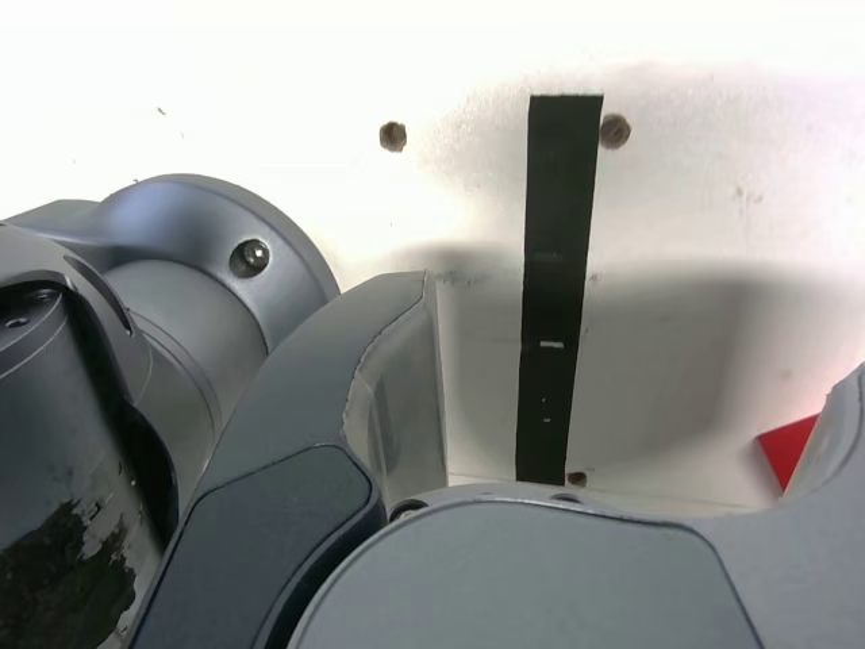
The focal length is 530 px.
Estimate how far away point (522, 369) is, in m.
0.19
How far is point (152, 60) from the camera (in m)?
0.16
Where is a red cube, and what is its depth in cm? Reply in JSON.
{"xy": [788, 449], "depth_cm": 18.7}
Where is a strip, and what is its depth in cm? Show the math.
Location: (557, 271)
Edge pixels: (523, 285), (585, 291)
Apparent size = √((585 - 523)² + (291 - 285)²) = 62 px
Real size ≈ 2.0 cm
Distance = focal length · real size / apparent size = 530 · 2.0 / 62 = 17.1 cm
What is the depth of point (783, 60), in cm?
13.3
